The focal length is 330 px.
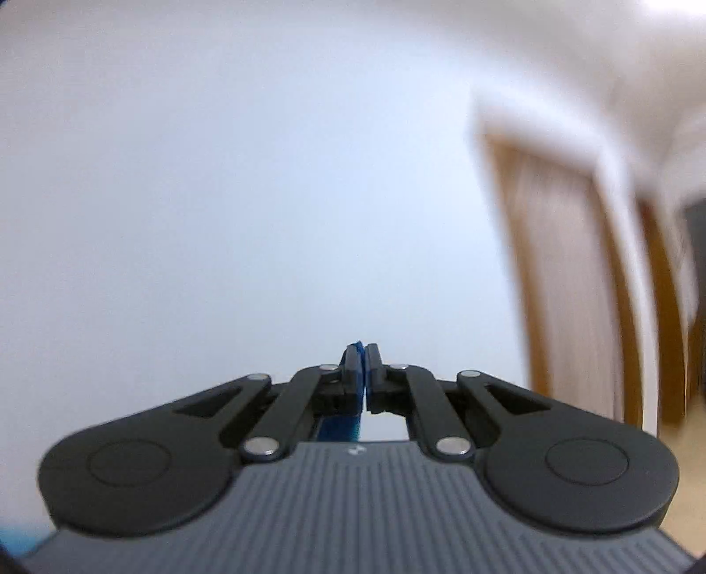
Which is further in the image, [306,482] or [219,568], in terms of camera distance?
[306,482]

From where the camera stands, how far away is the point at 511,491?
0.049m

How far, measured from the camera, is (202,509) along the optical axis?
0.143 feet

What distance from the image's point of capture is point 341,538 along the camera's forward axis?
4.2 centimetres

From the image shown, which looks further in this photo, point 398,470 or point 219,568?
point 398,470

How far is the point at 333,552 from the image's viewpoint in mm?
39

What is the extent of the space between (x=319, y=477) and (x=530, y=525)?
40 millimetres

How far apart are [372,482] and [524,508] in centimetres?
2.9

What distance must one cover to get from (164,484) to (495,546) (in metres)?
0.059

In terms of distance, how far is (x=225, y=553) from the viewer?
36mm

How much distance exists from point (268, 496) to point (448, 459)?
3.6 centimetres

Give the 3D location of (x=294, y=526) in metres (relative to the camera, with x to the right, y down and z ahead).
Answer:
(-0.010, 0.036, 0.043)

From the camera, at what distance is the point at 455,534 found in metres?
0.042

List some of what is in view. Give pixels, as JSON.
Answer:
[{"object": "blue garment", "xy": [342, 427]}, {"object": "wooden door", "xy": [569, 283]}]

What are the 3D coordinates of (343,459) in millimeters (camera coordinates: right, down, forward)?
(-3, 31, 60)

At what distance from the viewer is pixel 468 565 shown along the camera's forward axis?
0.035 meters

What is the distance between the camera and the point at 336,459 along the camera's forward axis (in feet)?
0.198
